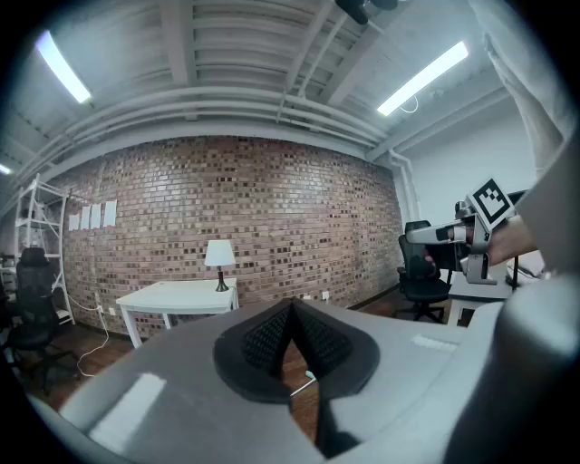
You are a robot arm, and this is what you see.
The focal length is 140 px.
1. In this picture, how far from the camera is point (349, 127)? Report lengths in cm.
153.0
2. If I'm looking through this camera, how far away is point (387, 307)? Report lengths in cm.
154.0
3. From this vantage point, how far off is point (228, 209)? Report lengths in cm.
130.7
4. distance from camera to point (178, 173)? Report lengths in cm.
115.4
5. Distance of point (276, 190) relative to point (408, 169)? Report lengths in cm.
251.6
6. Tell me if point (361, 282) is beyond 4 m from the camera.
no
